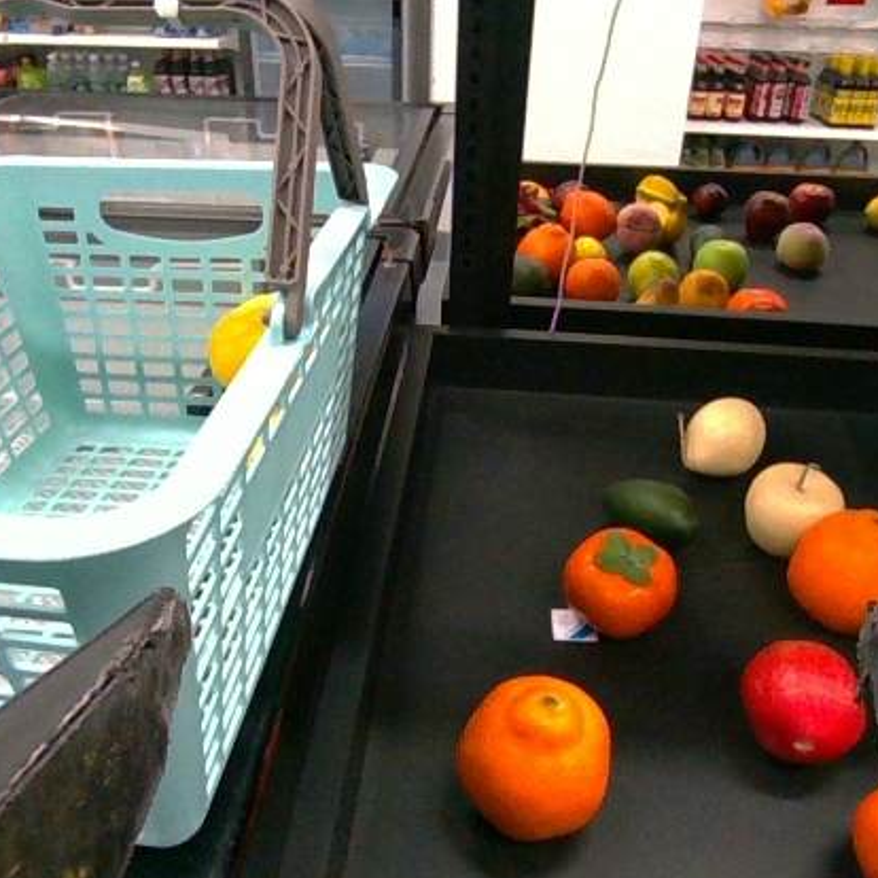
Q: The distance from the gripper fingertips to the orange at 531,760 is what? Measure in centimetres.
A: About 40 cm straight-line.
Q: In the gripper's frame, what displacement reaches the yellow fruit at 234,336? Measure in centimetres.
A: You'd move 14 cm to the left, 13 cm down and 39 cm forward.
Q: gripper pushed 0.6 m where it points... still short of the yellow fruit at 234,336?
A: no
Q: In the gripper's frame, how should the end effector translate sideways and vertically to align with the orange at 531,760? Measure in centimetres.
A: The in-plane displacement from the gripper axis to the orange at 531,760 amounts to 4 cm to the right and 32 cm down.
